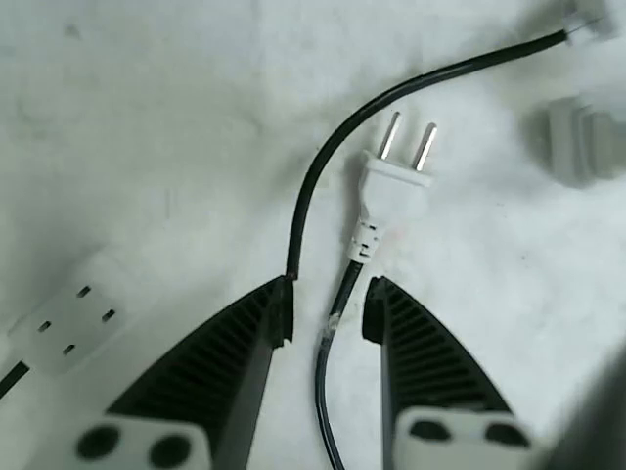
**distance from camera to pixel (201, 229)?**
16.4 cm

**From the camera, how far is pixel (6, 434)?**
19.8 cm

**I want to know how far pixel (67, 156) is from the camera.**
15.9 cm

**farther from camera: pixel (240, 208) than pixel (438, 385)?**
Yes

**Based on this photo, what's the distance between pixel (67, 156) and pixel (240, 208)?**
6.4 cm

